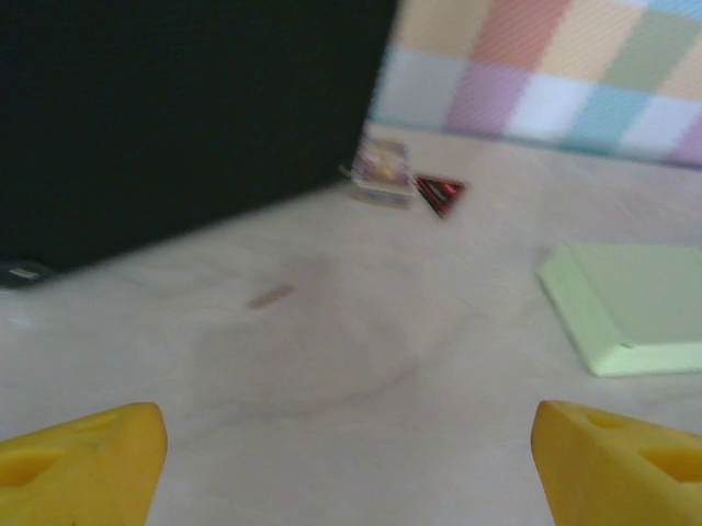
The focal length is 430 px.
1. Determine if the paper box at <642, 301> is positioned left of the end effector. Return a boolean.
false
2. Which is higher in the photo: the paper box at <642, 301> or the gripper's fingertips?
the paper box at <642, 301>
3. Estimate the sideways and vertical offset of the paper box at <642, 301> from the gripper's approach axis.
right by 23.9 cm, down by 10.5 cm
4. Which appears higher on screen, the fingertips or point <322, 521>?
the fingertips
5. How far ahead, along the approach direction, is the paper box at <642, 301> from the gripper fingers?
~22.6 cm
